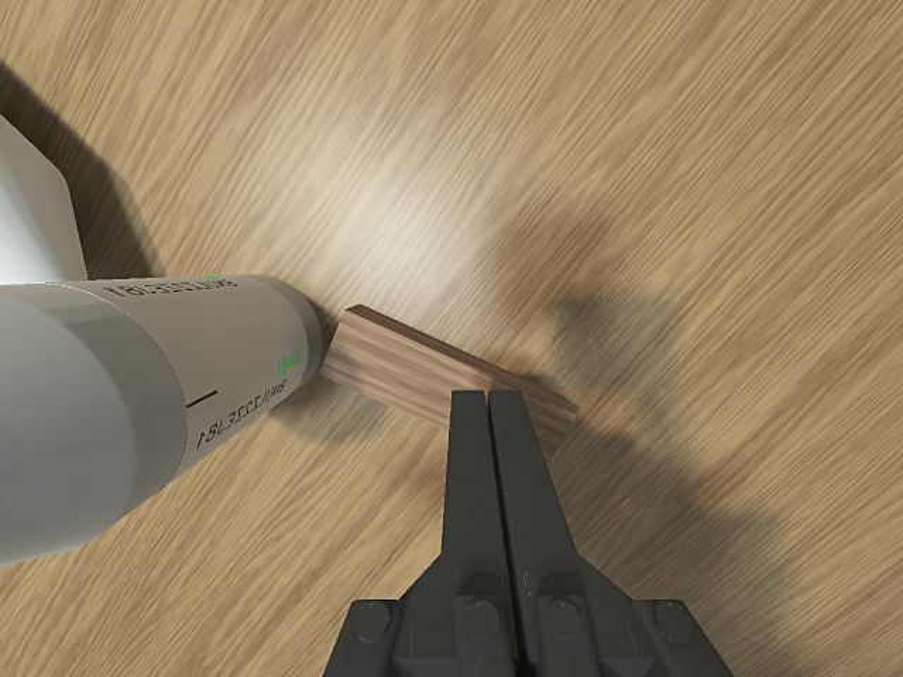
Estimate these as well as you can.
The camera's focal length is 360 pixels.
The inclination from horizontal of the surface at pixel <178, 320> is 90 deg.
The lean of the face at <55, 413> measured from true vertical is 30 deg.
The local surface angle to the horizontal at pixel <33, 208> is 90 deg.
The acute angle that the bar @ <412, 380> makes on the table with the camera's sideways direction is 25 deg.
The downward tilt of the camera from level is 78 deg.
